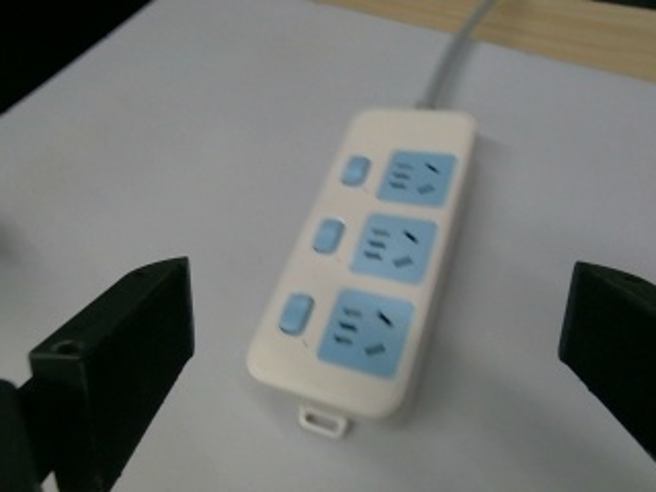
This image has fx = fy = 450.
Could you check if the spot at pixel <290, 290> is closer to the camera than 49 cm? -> Yep
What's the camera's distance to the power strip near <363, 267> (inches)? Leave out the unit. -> 8.0
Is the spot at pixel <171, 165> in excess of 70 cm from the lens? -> Nope
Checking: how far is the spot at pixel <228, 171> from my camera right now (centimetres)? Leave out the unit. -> 30.6
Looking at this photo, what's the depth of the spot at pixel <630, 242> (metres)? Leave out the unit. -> 0.204
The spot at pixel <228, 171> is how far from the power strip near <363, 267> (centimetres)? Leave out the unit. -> 14.7
